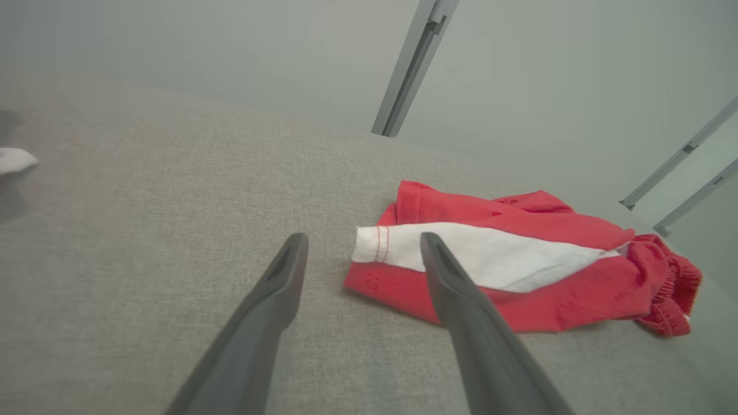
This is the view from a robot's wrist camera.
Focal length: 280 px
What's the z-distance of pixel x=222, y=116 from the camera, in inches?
11

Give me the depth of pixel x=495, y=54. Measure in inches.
23

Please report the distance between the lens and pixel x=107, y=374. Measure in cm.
10

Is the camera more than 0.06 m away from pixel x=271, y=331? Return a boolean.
true

